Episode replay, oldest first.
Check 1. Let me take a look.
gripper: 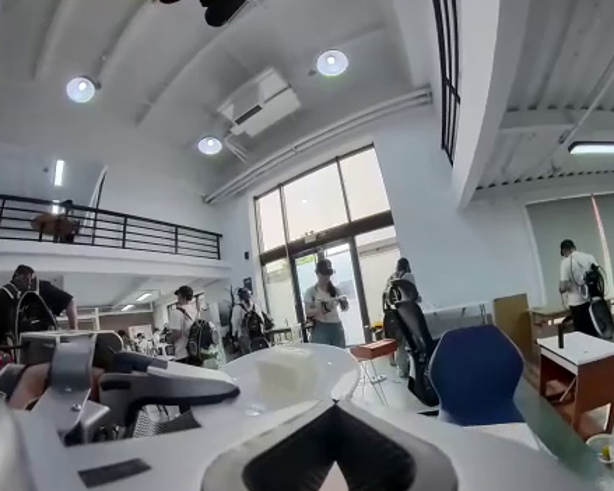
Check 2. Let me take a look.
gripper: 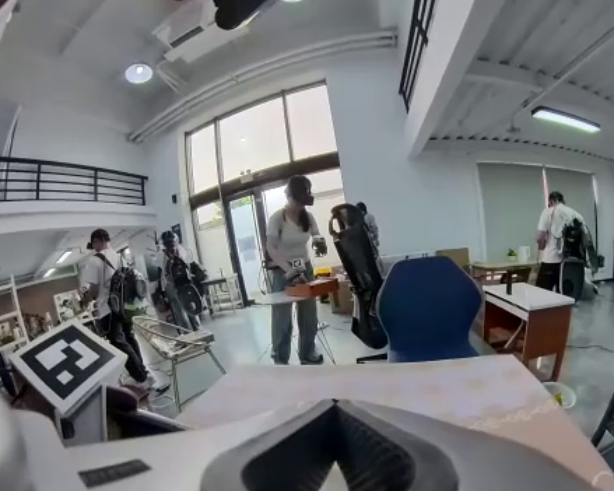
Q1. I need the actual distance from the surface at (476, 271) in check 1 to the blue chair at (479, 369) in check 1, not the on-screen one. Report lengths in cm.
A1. about 287 cm

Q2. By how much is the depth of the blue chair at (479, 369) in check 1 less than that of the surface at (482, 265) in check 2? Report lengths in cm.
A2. 190 cm

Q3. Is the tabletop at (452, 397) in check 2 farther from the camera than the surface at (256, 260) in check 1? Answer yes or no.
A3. no

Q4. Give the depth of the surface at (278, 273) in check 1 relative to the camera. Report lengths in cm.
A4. about 512 cm

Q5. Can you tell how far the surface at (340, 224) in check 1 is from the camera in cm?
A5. about 451 cm

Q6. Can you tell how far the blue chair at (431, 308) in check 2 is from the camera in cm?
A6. about 76 cm

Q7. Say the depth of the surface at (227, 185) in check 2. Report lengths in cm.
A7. about 443 cm

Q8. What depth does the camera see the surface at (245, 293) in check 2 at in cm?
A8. about 444 cm

